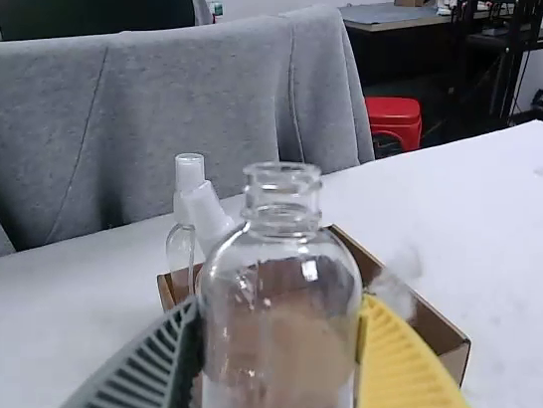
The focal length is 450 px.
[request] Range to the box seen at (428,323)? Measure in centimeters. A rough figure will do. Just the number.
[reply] 28
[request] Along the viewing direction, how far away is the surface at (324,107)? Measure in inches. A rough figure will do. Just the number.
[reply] 21
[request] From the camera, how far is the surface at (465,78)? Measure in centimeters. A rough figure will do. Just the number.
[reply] 180
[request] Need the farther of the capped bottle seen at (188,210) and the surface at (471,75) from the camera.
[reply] surface at (471,75)
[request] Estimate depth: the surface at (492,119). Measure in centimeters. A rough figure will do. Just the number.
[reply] 175
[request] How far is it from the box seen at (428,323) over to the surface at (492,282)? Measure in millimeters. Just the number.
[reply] 129
